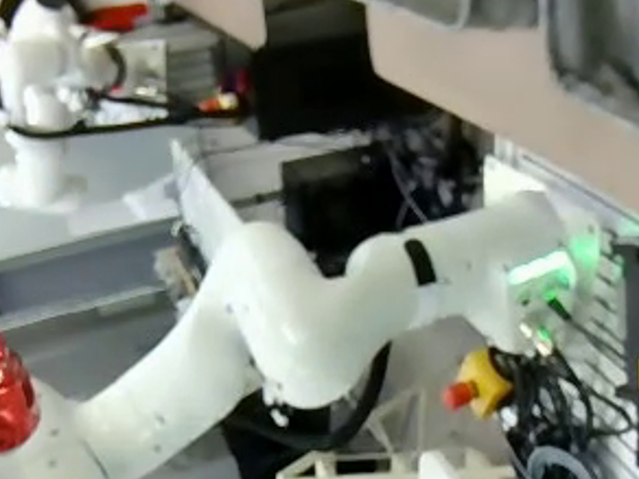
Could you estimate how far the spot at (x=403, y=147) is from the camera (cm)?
270.8 cm

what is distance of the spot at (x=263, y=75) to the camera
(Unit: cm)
188.9 cm

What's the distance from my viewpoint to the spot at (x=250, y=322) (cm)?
82.4 cm

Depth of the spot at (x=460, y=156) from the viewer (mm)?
2583 mm

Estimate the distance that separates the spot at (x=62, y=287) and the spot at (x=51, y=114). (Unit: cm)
400.9 cm

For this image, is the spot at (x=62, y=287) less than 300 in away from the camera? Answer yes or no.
yes

